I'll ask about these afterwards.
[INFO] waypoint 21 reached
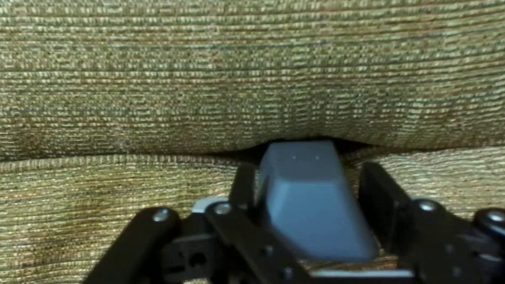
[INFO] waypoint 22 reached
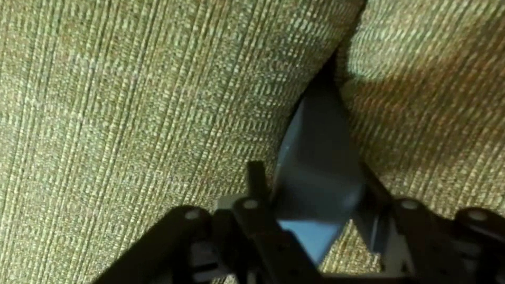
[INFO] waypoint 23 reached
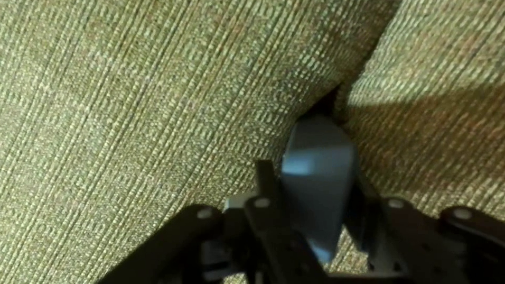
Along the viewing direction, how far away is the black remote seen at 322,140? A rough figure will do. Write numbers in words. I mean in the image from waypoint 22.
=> seventeen centimetres
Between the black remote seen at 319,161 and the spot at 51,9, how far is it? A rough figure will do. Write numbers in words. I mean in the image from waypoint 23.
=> sixteen centimetres
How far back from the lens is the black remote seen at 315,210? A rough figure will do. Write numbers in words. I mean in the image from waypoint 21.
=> fourteen centimetres
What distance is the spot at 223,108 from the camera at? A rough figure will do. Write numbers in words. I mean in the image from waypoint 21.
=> nineteen centimetres
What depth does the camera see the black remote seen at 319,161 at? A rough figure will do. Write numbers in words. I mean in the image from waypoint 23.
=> fifteen centimetres
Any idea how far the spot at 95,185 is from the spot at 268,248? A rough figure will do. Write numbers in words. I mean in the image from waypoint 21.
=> thirteen centimetres
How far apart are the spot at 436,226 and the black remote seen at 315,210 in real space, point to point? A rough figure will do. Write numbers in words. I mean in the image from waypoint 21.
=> four centimetres
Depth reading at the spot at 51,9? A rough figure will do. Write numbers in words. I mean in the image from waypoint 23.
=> twenty centimetres
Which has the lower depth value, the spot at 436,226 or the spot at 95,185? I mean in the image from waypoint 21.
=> the spot at 436,226
